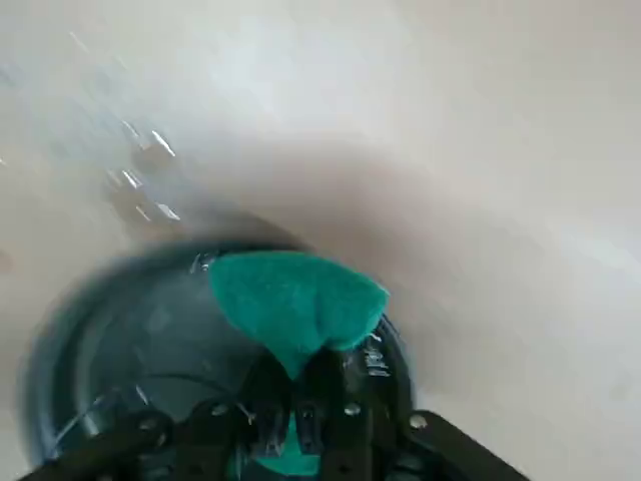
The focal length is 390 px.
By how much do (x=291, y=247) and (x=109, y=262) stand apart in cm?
8.1

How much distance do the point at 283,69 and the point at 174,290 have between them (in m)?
0.105

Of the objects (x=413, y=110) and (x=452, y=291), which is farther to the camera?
(x=452, y=291)

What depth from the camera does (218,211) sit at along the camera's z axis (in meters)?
0.168

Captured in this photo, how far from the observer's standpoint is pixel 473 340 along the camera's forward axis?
188mm

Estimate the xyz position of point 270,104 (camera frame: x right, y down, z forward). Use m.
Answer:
(-0.021, -0.057, 0.158)

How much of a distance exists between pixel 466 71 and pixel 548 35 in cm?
3.5

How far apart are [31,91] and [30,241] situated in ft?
0.204

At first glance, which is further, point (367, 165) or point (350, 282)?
point (367, 165)

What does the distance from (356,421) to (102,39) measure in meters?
0.165

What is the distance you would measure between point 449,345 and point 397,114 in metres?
0.111

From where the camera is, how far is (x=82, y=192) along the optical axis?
0.164 meters

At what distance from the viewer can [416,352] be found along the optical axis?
0.188 metres

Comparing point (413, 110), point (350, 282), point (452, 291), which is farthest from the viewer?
point (452, 291)

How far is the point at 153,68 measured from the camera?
0.153 m

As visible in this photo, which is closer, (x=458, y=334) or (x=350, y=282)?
(x=350, y=282)

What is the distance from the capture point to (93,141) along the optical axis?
15.9 cm

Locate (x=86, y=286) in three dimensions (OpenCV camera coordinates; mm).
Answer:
(-107, 19, 173)

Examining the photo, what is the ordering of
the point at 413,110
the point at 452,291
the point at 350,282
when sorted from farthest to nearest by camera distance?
the point at 452,291
the point at 413,110
the point at 350,282

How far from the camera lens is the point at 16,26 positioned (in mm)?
147

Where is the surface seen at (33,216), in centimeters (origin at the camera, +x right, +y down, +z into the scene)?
(-12.5, -1.2, 16.5)

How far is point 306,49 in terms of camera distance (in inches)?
6.02

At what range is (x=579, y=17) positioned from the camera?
0.504 ft
